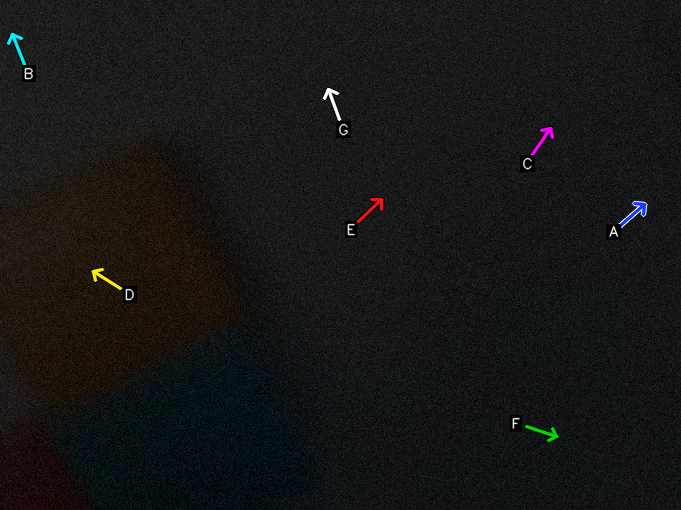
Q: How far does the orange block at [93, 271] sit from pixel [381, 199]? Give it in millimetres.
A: 69
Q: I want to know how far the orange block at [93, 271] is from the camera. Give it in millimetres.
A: 221
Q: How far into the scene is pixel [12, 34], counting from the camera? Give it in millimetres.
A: 247
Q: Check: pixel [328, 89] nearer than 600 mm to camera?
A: yes
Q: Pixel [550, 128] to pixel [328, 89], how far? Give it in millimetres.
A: 50
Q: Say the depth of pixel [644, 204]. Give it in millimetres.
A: 268
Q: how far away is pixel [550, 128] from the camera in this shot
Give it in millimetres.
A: 263
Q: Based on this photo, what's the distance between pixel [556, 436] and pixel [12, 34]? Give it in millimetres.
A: 147
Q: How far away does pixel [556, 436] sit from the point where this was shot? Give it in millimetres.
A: 271
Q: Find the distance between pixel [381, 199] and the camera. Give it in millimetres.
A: 259
